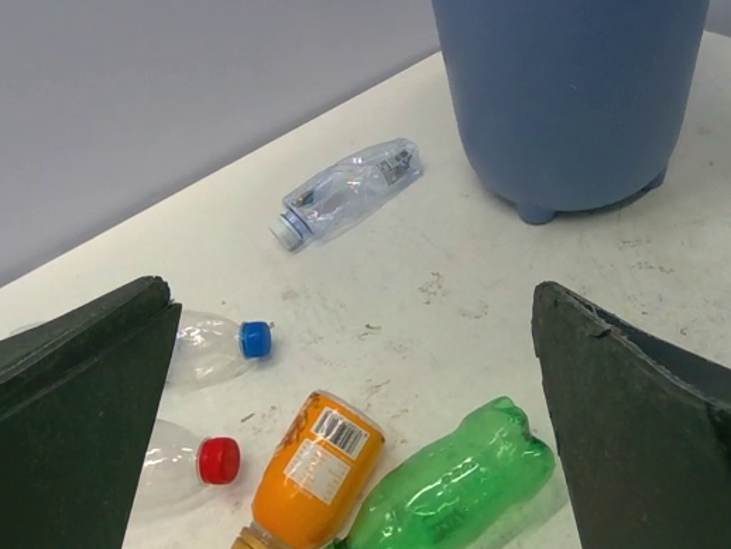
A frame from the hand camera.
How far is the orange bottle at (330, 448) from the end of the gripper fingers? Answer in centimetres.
Approx. 27.4 cm
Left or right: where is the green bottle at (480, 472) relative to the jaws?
Right
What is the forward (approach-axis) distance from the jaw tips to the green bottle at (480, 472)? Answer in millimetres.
Approx. 36 mm
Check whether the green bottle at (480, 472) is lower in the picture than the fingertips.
Yes
